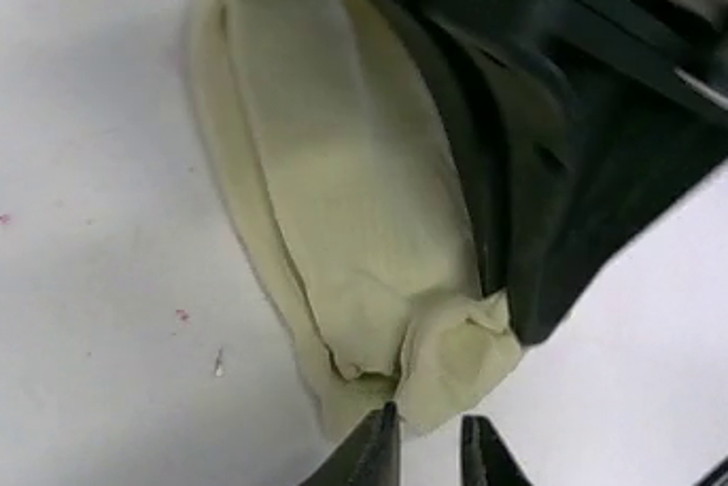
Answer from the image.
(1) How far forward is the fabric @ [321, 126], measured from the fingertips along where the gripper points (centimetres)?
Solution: 9.4 centimetres
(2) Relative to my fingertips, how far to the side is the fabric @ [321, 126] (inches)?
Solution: left by 1.2 inches
